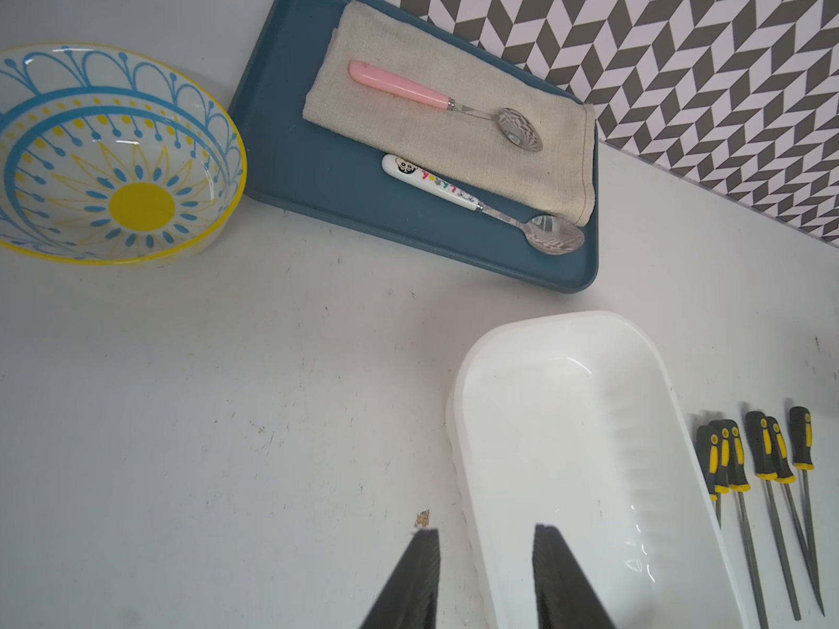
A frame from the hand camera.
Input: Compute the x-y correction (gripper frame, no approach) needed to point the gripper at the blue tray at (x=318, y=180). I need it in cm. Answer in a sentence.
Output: In the gripper's frame, pointing the fingers straight at the blue tray at (x=318, y=180) calls for a shift of 11.6 cm left and 6.2 cm up.
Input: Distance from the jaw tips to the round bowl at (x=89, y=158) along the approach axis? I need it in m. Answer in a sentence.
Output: In the gripper's forward direction, the gap from the tips to the round bowl at (x=89, y=158) measures 0.189 m.
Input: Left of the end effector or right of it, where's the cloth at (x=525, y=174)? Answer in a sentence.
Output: To bring the tool in line with the cloth at (x=525, y=174), nudge it right.
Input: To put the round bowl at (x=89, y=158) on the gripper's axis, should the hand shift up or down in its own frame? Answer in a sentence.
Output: In gripper coordinates, the vertical direction toward the round bowl at (x=89, y=158) is up.
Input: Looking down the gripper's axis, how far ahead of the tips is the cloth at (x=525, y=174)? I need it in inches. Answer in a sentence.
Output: The forward distance from the fingertips along the gripper's axis to the cloth at (x=525, y=174) is 12.1 in.
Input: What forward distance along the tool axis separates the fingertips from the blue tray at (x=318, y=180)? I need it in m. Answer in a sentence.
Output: Along the gripper's pointing direction, the blue tray at (x=318, y=180) lies ahead of the fingertips by 0.245 m.
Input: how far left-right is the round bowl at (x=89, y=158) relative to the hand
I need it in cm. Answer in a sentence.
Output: The left/right displacement of the round bowl at (x=89, y=158) relative to the tool tip is 24.1 cm left.
